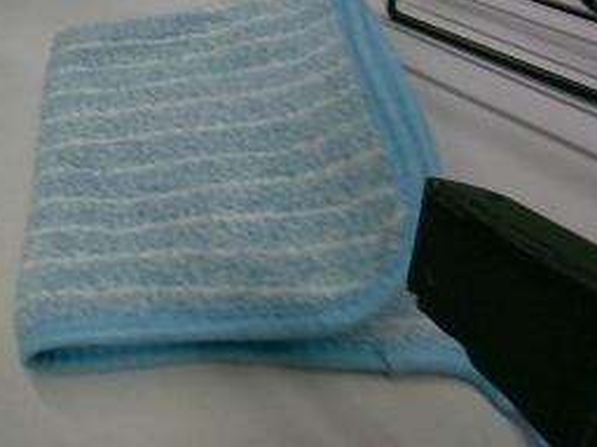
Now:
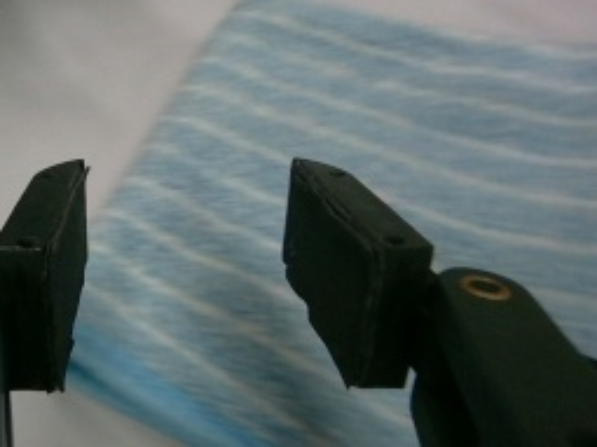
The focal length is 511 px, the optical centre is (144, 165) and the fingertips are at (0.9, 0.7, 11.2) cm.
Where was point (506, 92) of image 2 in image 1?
[257, 31]
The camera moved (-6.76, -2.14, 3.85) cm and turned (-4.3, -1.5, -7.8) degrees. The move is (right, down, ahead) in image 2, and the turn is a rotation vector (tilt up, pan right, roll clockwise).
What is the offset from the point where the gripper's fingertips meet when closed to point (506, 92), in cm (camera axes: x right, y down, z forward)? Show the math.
In image 1: (257, 31)
Lens distortion: small
Corrected for the turn = (257, 31) rotated by (4.3, 1.5, 7.8) degrees = (294, 6)
Shift in x = 294 - 506 = -212 px
Pixels from centre = 294 - 144 = 150 px
Depth = (focal length · move right - pixels from centre · move ahead) / shift = (511 · (-6.76) - 150 · 3.85) / (-212) = (-3454.36 - 577.5) / (-212) = -4031.86 / (-212) = 19.0 cm
Right of the camera ≈ 13.6 cm
Down from the camera ≈ -2.8 cm
Offset = (right, down, depth) - fingertips = (13.6, -2.8, 19.0) - (0.9, 0.7, 11.2) = (12.7, -3.5, 7.8) cm
Would the fingertips close on that exact spot? no
